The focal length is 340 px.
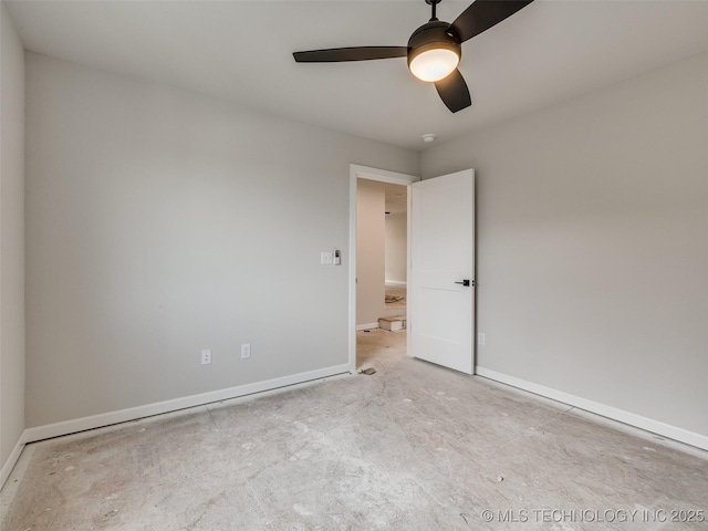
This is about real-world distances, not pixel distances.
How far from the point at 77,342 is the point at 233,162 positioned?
1714mm

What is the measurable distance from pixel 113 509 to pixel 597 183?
3.60m

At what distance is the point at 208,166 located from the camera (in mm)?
2703

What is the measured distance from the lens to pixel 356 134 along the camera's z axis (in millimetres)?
3480

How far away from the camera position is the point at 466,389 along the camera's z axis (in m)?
3.03

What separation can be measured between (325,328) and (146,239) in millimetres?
1714

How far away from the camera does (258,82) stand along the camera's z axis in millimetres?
2475

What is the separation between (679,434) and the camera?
85.6 inches

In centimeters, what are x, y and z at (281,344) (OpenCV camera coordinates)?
(-66, 72, 307)

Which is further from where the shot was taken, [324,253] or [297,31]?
[324,253]

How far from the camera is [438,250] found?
3.68 metres

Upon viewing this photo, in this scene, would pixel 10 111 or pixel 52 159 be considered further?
pixel 52 159

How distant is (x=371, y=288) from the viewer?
5.70 m

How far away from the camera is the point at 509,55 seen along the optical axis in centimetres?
214

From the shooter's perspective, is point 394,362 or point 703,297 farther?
point 394,362

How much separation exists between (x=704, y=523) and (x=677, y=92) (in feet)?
7.99

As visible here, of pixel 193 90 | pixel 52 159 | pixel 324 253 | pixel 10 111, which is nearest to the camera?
pixel 10 111

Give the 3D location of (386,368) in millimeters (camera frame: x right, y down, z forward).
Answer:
(350, 1108, 3609)

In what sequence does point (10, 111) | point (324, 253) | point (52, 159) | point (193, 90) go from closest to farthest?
point (10, 111)
point (52, 159)
point (193, 90)
point (324, 253)

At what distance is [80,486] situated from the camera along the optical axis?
1748 millimetres

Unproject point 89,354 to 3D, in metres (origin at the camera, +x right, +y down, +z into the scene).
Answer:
(-1.80, 0.61, 2.29)

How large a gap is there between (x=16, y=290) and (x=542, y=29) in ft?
11.0

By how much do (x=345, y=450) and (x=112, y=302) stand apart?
1.88 meters
